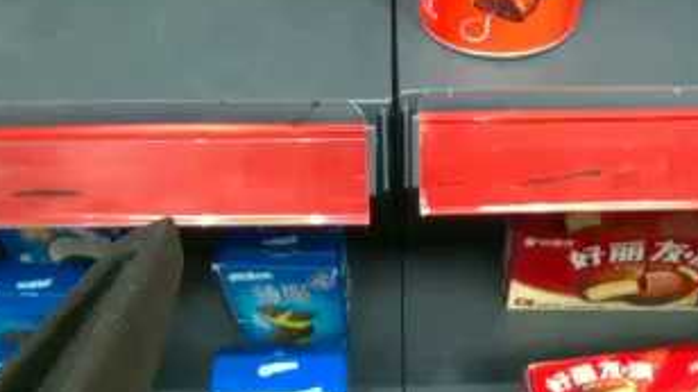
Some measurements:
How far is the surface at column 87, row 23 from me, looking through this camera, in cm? 33.8
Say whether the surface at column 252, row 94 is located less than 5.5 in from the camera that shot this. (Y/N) N
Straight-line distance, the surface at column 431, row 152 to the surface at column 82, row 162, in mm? 136
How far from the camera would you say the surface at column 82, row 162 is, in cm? 30.1
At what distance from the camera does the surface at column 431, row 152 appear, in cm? 29.8
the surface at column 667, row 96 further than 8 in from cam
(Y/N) Y
